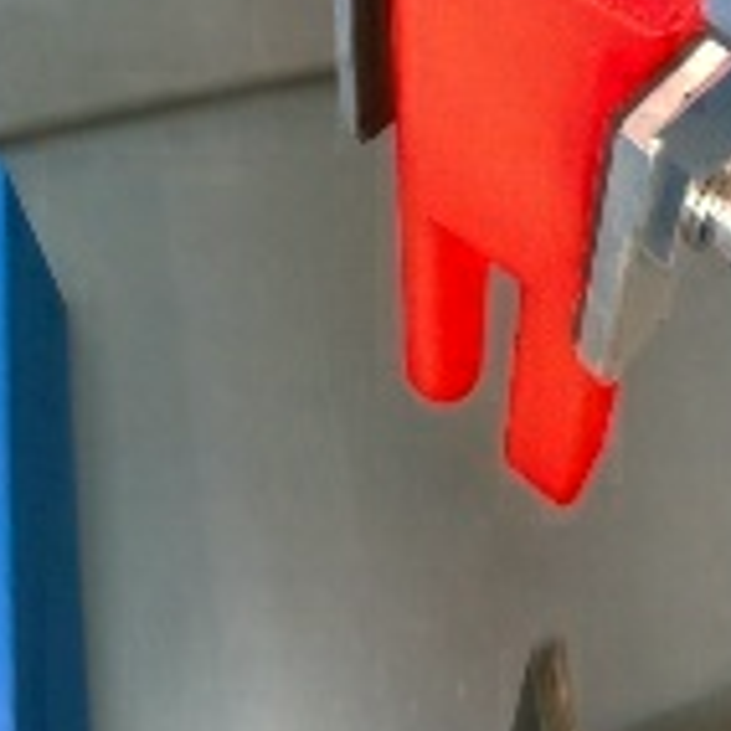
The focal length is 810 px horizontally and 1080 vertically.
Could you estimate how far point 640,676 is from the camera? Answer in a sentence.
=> The distance between the lens and point 640,676 is 21.4 cm.
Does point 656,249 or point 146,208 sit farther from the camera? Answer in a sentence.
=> In terms of distance to the camera, between point 656,249 and point 146,208 the larger belongs to point 146,208.
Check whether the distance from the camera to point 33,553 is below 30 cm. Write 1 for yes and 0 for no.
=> 1
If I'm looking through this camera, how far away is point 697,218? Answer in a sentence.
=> Point 697,218 is at a depth of 10.2 cm.
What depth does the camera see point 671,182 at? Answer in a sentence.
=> The scene depth at point 671,182 is 10.2 cm.
